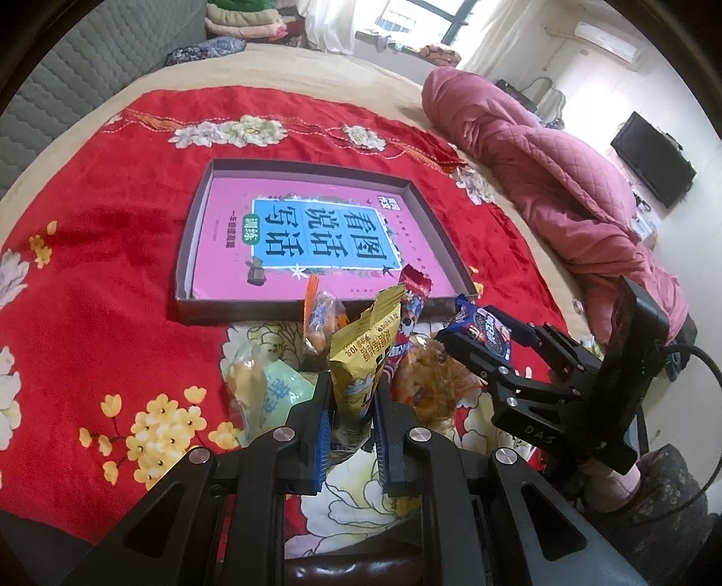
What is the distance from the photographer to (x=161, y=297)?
20.5cm

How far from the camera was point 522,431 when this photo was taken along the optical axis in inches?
5.24

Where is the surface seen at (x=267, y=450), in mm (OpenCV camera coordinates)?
(-25, 41, 70)

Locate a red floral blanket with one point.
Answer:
(113, 270)

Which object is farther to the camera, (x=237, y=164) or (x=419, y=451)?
(x=237, y=164)

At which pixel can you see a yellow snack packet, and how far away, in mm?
(367, 342), 96 mm

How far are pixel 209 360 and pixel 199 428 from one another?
5.4 cm

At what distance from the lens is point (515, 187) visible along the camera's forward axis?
65.1 cm

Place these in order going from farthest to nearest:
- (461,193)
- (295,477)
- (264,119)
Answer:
(461,193)
(264,119)
(295,477)

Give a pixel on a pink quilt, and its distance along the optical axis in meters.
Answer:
[564,180], 0.506 meters

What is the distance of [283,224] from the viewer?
30.2 cm

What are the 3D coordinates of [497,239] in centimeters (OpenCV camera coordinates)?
(26.9, -13.3, 47.0)

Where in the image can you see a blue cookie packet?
(484, 330)

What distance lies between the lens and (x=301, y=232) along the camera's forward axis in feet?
0.99

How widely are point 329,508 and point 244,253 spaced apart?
0.24 m

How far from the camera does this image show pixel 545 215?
0.56 metres

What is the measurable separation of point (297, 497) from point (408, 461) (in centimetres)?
12.9

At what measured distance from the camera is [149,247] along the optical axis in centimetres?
22.3

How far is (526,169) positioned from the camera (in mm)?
616

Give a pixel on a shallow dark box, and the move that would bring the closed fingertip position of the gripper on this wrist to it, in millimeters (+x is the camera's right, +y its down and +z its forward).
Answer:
(187, 252), offset (-152, -86, 85)

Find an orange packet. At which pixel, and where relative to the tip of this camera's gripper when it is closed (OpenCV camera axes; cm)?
[319,316], offset (-2.5, -2.9, 6.2)

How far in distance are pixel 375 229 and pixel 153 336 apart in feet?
0.93

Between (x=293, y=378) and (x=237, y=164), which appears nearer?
(x=293, y=378)
